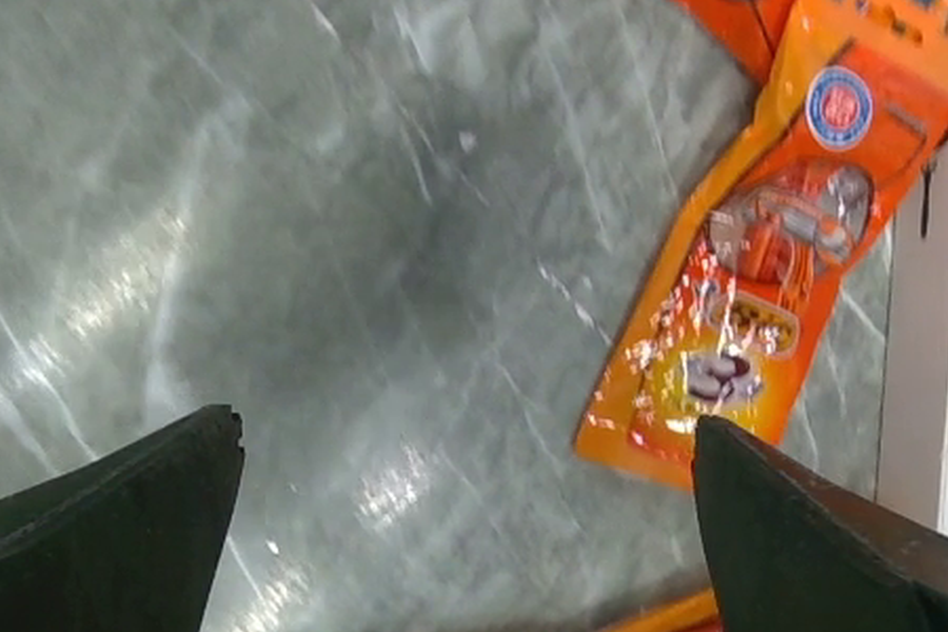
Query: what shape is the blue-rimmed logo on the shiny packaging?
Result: it's round, like a circle.
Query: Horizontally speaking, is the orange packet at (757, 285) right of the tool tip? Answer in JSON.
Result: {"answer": true}
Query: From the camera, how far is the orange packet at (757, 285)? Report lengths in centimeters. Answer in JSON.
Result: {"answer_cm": 27.5}
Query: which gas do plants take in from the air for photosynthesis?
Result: carbon dioxide
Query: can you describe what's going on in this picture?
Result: a gripper is held over a grey-green marbled surface with pale streaks and shiny reflections. a glossy orange and red packet lies on the right, with bits of other orange things peeking in at the top and bottom edges. there's also a pale strip along the right side.
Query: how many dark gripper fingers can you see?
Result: there are two of them.
